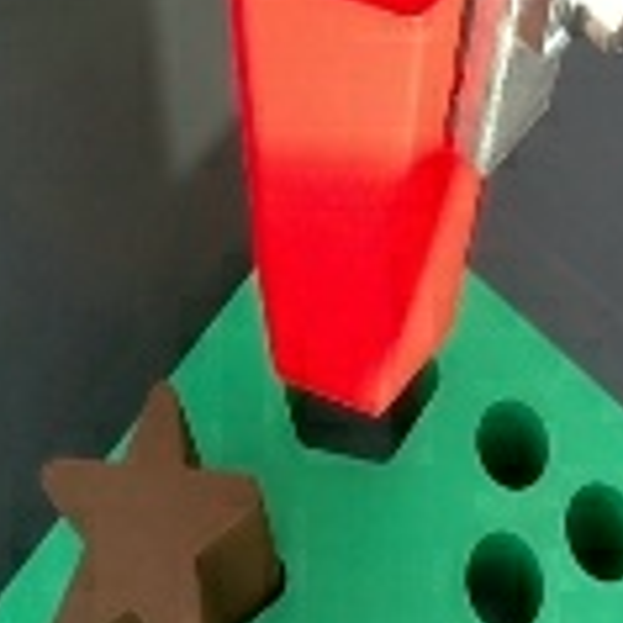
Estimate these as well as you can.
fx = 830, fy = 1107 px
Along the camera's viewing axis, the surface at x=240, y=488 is 204 millimeters out.
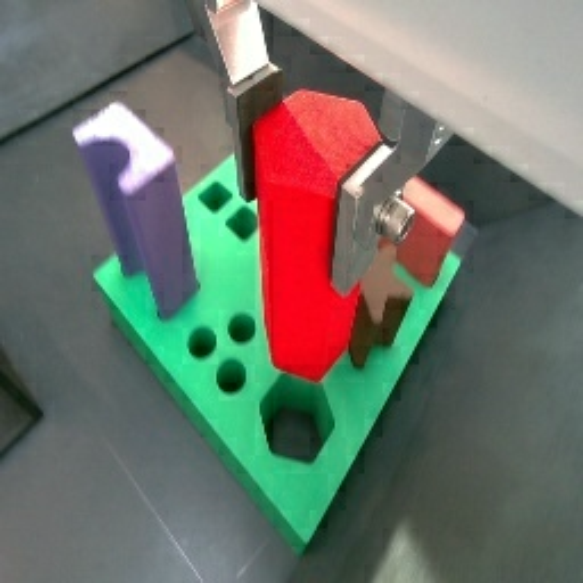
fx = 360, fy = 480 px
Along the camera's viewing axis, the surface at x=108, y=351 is 319 millimeters out.
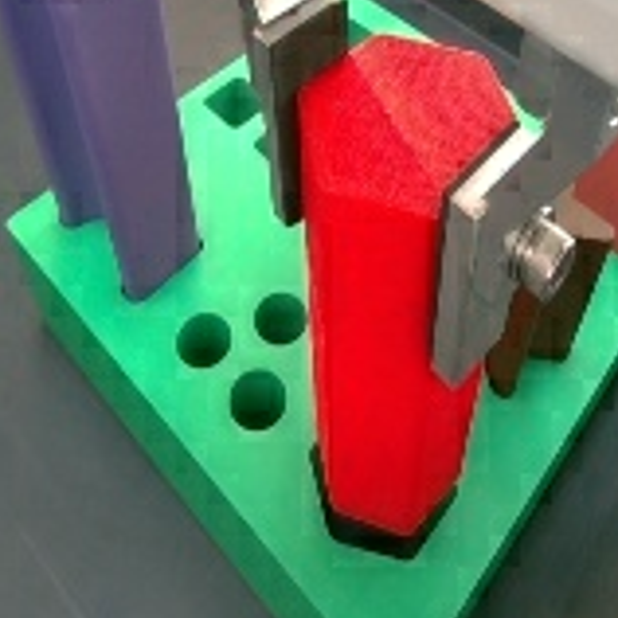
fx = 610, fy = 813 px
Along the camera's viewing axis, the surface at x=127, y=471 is 276 millimeters out.
